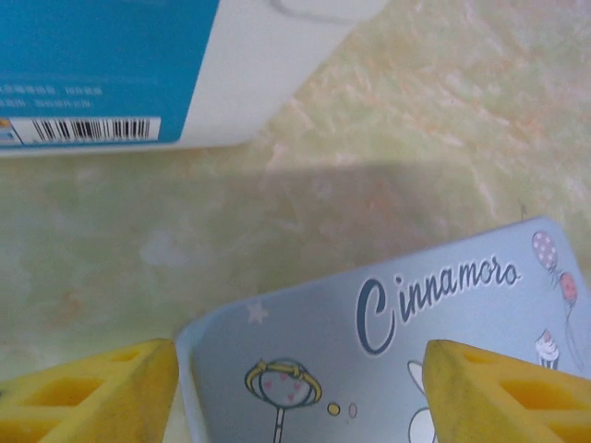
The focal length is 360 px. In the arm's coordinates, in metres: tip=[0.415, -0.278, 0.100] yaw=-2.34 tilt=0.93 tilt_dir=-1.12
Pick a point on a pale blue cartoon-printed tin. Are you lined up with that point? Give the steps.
Pale blue cartoon-printed tin: pixel (312, 362)
Going straight down, the gripper lands at: (271, 336)
Gap right in the image ≈ 0.014 m
Gap up in the image ≈ -0.007 m
Image right, in the arm's axes = (cos(yaw), sin(yaw)) = (cos(-2.34), sin(-2.34)) = (-0.696, -0.718)
Image up, in the arm's axes = (-sin(yaw), cos(yaw)) = (0.718, -0.696)
Move = gap right × image right + gap up × image up = 0.014 × (-0.696, -0.718) + (-0.007) × (0.718, -0.696) = (-0.015, -0.005) m
Goal = tip + move = (0.415, -0.278) + (-0.015, -0.005) = (0.400, -0.283) m
Length of the move = √((-0.015)² + (-0.005)²) = 0.016 m
Lined up (within 0.02 m)? 0.016 < 0.02, so yes
